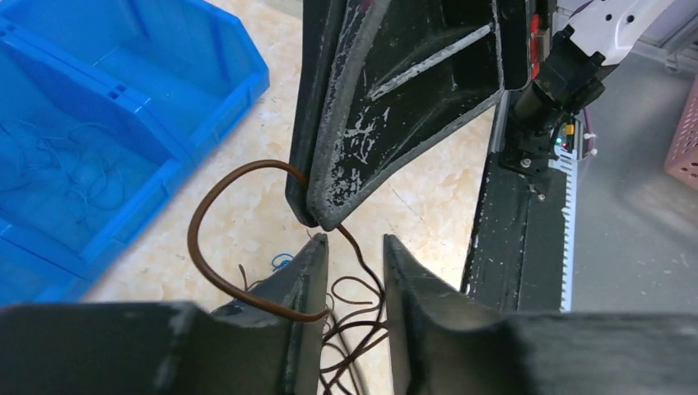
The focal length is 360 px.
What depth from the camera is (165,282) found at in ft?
1.233

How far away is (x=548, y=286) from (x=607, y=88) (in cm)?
39.5

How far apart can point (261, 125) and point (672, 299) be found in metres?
0.575

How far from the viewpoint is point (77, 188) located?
402 mm

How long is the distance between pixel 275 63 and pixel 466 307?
0.522m

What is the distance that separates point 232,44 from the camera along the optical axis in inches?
16.72

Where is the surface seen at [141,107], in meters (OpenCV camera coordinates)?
(-0.203, -0.086, 0.336)

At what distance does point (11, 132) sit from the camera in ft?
1.359

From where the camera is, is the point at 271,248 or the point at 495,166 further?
the point at 495,166

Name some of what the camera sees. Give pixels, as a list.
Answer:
- brown cable [191, 233]

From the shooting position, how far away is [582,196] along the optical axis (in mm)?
497

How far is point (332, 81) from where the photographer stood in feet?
0.293

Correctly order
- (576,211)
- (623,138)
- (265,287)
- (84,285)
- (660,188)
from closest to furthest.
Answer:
(265,287), (84,285), (576,211), (660,188), (623,138)

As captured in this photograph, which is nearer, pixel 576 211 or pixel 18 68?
pixel 18 68

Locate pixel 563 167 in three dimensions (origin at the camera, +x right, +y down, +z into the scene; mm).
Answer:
(303, -44, 513)

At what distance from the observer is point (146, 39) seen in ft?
1.656

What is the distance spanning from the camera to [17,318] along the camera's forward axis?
3.3 centimetres

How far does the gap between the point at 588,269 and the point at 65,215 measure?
2.052ft
